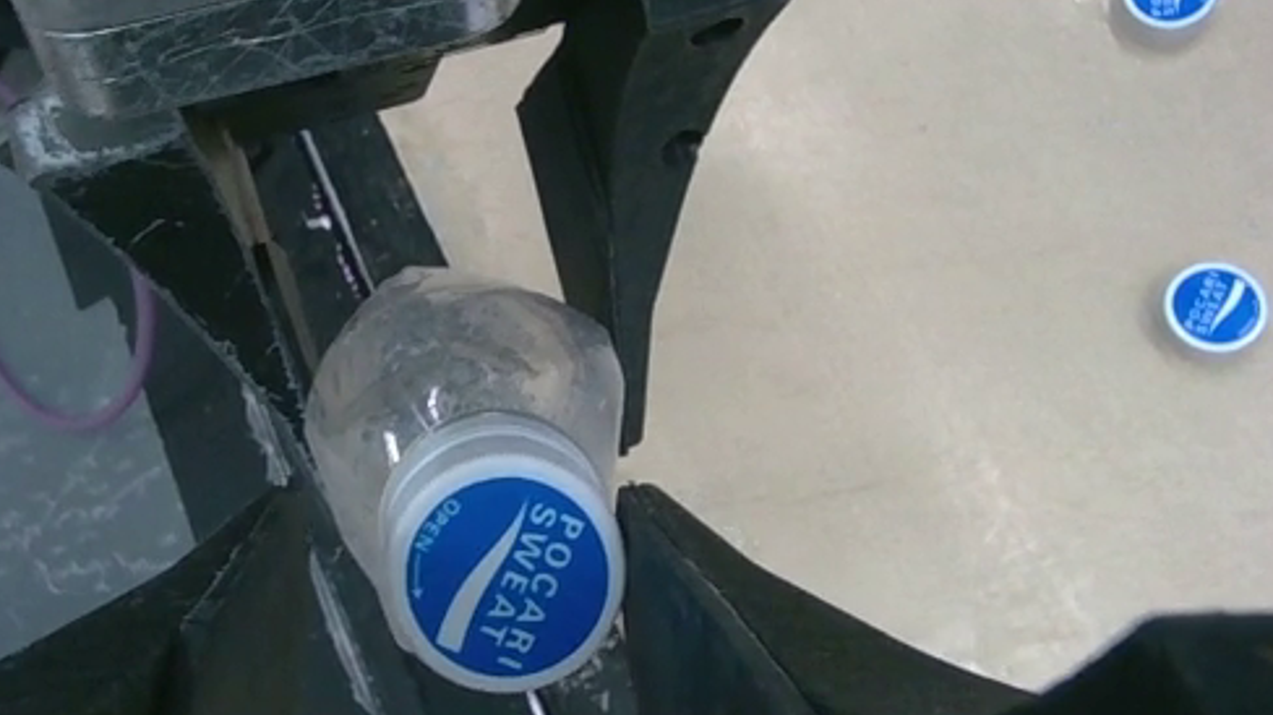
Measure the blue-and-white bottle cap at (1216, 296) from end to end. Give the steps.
Real span ≈ 2.8 cm
Opposite edges: (1216, 264), (1216, 353)
Span in pixels = 353 - 264 = 89 px
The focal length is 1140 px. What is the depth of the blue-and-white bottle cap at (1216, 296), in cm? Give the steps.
Distance = focal length * real span / span in pixels = 1140 * 2.8 / 89 = 35.9 cm
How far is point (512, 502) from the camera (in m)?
0.138
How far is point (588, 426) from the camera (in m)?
0.174
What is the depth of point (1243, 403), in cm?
36.6
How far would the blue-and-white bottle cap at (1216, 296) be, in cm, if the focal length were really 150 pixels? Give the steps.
Distance = focal length * real span / span in pixels = 150 * 2.8 / 89 = 4.7 cm
